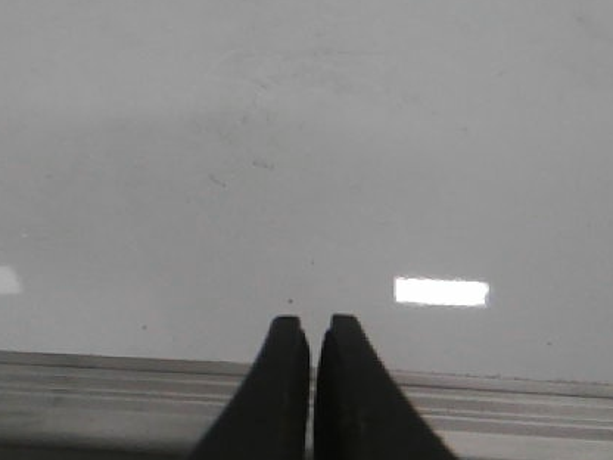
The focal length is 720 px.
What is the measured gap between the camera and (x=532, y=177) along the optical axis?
6.92 inches

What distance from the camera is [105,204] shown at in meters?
0.18

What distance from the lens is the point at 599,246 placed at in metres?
0.17

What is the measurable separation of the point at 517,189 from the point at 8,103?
130 millimetres

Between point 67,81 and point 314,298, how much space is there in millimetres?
83

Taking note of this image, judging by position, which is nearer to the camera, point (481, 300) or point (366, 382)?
point (366, 382)

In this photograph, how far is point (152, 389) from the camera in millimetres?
184

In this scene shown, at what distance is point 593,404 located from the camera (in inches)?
6.96

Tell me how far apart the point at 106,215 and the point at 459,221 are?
0.287ft

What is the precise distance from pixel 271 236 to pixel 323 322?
0.082 ft

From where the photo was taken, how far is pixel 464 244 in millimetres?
178

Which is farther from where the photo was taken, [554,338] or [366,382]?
[554,338]

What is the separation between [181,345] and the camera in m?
0.18

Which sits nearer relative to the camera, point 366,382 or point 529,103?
point 366,382

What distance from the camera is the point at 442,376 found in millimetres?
179

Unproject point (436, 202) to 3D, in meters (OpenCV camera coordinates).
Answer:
(0.032, -0.007, 0.178)

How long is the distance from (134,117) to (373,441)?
0.12m

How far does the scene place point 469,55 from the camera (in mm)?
176

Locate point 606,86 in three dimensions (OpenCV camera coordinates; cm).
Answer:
(7.3, -3.5, 17.4)

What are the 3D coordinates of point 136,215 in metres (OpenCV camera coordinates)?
(-0.043, -0.004, 0.183)

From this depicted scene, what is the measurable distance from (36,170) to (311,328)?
0.11 metres
